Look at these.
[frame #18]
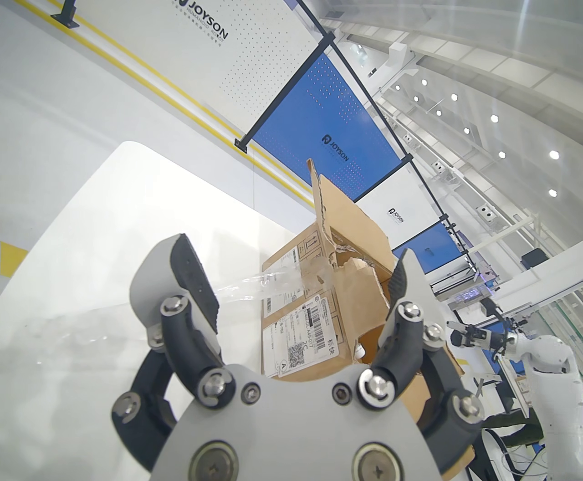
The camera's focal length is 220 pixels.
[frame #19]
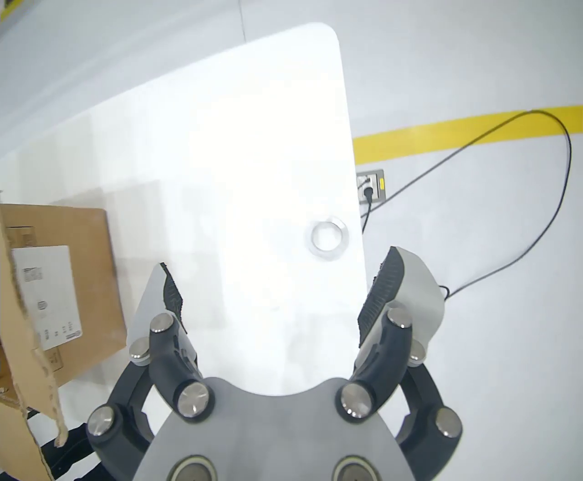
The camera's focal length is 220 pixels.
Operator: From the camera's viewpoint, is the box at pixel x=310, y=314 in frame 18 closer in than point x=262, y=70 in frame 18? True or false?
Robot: True
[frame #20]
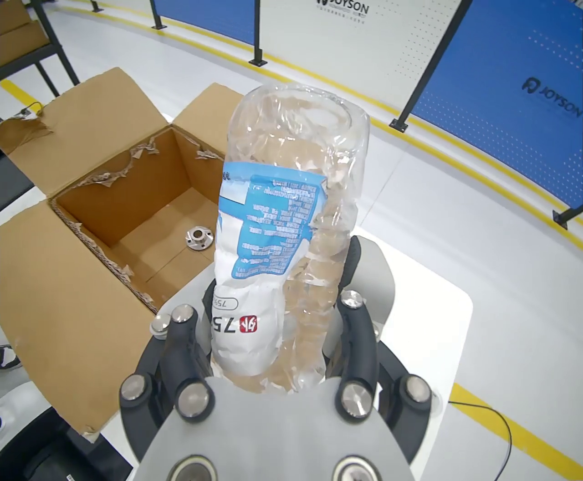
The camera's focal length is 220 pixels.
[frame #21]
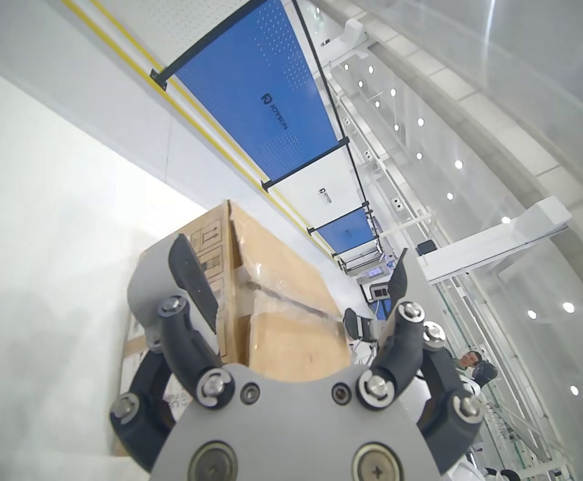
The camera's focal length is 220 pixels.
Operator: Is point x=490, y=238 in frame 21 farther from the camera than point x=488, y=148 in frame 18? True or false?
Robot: False
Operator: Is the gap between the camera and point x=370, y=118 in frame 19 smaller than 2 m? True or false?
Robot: True
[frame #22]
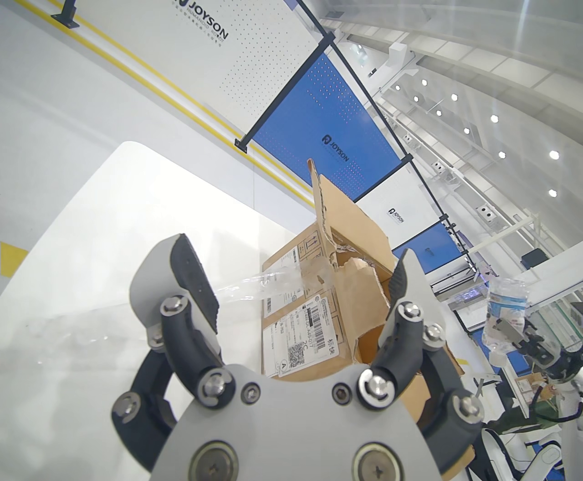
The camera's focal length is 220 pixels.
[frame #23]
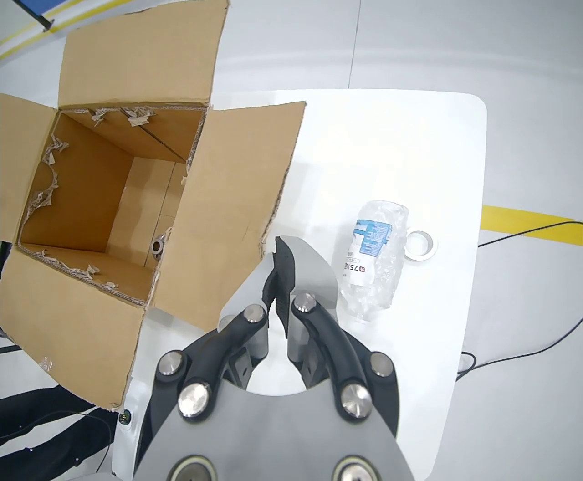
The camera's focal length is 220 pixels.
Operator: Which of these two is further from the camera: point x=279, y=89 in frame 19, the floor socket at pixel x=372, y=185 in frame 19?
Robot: floor socket at pixel x=372, y=185 in frame 19
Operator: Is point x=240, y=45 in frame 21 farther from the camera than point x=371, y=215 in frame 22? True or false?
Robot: False
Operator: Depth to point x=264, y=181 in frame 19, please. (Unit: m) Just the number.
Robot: 0.28
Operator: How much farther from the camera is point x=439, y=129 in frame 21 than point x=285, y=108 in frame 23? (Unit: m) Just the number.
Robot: 5.71
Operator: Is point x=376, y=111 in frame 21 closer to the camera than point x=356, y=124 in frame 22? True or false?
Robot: False
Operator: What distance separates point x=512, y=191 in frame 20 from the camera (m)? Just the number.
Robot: 1.55
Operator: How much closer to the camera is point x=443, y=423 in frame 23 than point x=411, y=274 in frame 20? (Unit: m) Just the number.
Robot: 0.19
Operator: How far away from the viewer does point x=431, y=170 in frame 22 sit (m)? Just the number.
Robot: 6.09
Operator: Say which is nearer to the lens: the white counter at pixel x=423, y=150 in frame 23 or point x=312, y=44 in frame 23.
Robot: white counter at pixel x=423, y=150 in frame 23
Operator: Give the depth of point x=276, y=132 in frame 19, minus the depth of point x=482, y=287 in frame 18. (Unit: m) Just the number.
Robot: -4.32
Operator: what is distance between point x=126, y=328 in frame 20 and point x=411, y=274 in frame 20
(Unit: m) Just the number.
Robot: 0.50
